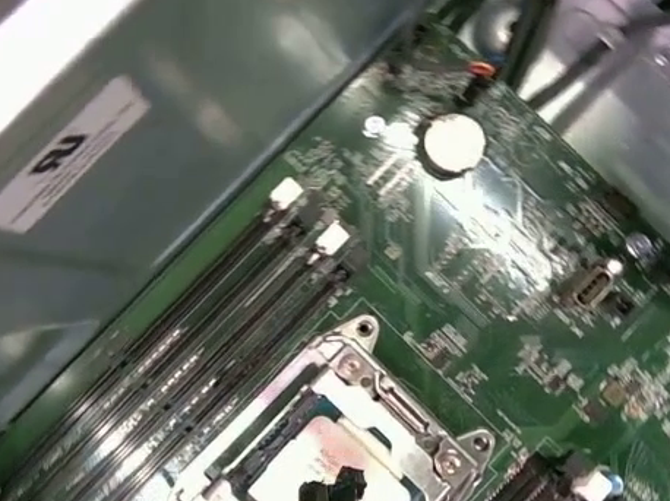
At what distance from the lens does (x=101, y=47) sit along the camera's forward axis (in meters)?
0.074

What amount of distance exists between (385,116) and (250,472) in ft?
0.429

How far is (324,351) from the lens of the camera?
0.197 meters

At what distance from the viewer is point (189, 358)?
0.633 ft

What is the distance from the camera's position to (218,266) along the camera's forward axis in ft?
0.640

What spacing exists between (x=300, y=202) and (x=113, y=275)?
6.7 cm

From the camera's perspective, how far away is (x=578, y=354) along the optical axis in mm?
206

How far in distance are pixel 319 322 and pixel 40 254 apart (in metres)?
0.107

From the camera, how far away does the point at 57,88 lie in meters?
0.072

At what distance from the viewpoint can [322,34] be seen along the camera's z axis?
0.150 metres

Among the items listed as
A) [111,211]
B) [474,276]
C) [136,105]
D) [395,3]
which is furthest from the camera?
[474,276]

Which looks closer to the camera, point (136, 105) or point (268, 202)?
point (136, 105)

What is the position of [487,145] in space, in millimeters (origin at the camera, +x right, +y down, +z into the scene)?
(53, -37, 210)

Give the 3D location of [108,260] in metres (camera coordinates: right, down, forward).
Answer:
(-0.059, 0.003, 0.147)

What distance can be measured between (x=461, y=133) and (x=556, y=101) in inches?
2.03

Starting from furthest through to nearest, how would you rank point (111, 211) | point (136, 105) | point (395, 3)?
point (395, 3)
point (111, 211)
point (136, 105)

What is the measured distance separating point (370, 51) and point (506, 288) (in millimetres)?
95

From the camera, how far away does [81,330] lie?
0.183 m

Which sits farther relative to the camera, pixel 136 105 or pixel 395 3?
pixel 395 3

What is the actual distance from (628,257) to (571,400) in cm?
5.4

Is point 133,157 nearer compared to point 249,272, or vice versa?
point 133,157

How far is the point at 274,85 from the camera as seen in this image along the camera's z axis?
0.489 ft

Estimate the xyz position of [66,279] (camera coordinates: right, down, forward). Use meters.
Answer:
(-0.063, 0.007, 0.132)
